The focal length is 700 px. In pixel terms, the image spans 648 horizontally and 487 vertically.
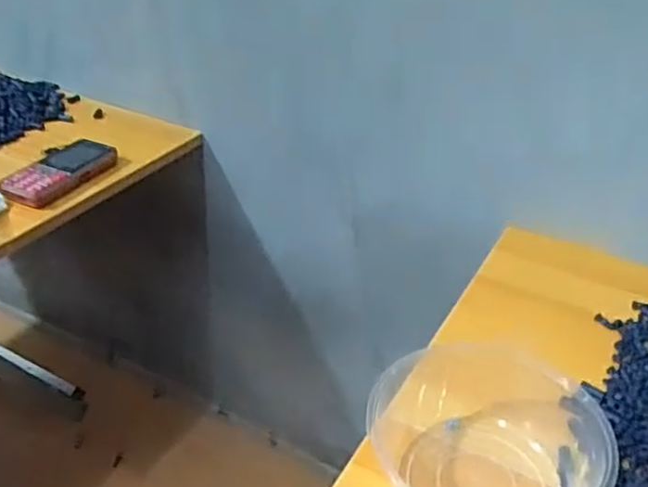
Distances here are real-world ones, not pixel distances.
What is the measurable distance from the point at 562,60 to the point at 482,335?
28.0cm

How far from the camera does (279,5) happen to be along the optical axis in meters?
0.722

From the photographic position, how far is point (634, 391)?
0.500m

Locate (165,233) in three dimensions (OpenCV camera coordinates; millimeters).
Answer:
(-245, -16, 1073)

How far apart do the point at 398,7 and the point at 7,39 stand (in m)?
0.609

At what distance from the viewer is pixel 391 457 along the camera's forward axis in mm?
450

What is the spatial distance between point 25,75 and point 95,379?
0.512m

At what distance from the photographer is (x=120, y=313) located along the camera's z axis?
119.4cm

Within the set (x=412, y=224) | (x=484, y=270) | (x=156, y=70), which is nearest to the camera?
(x=484, y=270)

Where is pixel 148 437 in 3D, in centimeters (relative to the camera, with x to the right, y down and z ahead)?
(-27.1, 29.9, 107.8)

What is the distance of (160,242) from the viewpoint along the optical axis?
109.6 centimetres

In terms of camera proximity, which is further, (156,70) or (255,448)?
(255,448)

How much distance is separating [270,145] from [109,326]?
551 millimetres

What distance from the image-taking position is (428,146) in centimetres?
71.9

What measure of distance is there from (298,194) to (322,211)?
0.037 m

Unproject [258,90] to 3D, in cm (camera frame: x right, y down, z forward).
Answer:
(-7.5, -17.5, 79.4)

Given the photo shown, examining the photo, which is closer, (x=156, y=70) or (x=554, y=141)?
(x=554, y=141)

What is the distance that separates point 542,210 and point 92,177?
0.474 meters

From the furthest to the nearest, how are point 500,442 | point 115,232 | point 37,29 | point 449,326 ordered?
point 115,232 → point 37,29 → point 449,326 → point 500,442

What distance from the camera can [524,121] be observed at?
0.676 metres

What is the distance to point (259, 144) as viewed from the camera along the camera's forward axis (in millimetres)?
831

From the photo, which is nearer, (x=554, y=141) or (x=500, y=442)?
(x=500, y=442)

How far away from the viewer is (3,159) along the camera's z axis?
0.796 meters
